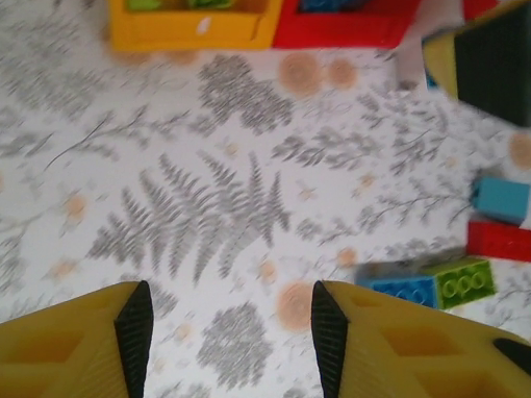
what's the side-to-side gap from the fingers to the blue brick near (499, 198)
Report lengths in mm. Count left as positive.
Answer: -251
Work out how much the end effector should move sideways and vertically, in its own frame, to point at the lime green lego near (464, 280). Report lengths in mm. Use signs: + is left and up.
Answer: [-210, -186]
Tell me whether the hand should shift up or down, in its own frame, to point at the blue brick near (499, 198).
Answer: down
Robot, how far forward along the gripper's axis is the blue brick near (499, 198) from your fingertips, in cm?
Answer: 24.7
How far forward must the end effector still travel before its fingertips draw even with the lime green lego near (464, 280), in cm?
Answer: 20.2
